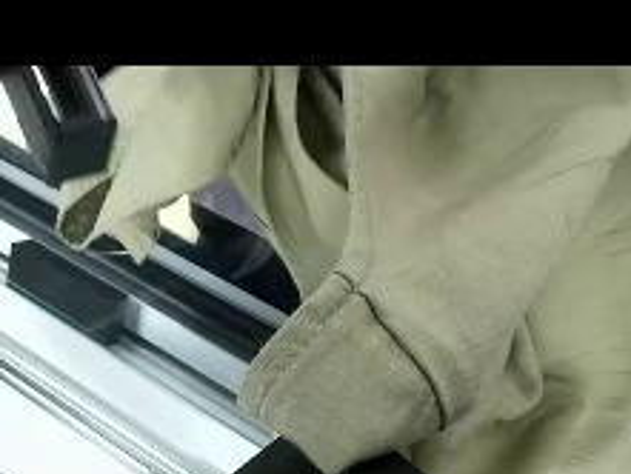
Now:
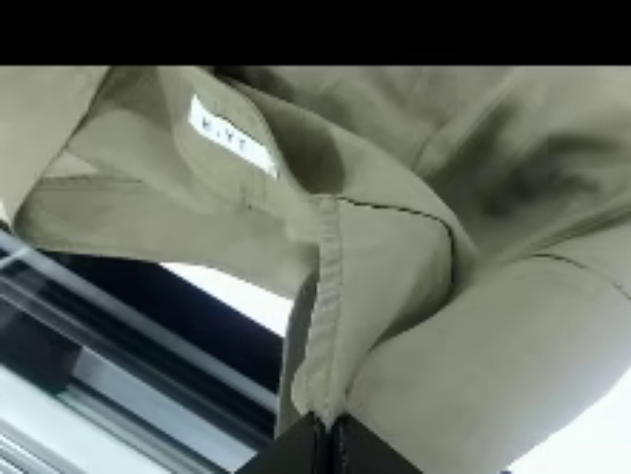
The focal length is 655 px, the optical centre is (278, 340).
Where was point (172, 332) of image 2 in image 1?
[207, 270]
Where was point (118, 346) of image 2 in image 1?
[158, 291]
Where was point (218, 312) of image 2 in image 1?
[247, 242]
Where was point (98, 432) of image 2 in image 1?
[147, 382]
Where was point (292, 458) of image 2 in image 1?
on the gripper
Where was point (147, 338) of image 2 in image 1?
[183, 279]
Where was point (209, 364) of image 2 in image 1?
[244, 300]
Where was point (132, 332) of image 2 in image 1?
[170, 274]
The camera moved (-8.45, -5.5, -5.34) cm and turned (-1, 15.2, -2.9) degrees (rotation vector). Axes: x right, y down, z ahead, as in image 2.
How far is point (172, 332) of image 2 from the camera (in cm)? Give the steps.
In image 1: (207, 270)
Lens distortion: small
With the camera's turn undone = (207, 270) rotated by (1, -15.2, 2.9) degrees = (26, 245)
Shift in x = 26 - 172 = -146 px
Pixels from centre = 26 - 278 = -252 px
Depth = (focal length · move right - pixels from centre · move ahead) / shift = (655 · (-8.45) - (-252) · (-5.34)) / (-146) = (-5534.75 - 1345.68) / (-146) = -6880.43 / (-146) = 47.1 cm
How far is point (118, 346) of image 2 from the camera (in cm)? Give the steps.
In image 1: (158, 291)
Lens distortion: small
With the camera's turn undone = (158, 291) rotated by (1, -15.2, 2.9) degrees = (-33, 263)
Shift in x = -33 - 118 = -151 px
Pixels from centre = -33 - 278 = -311 px
Depth = (focal length · move right - pixels from centre · move ahead) / shift = (655 · (-8.45) - (-311) · (-5.34)) / (-151) = (-5534.75 - 1660.74) / (-151) = -7195.49 / (-151) = 47.7 cm
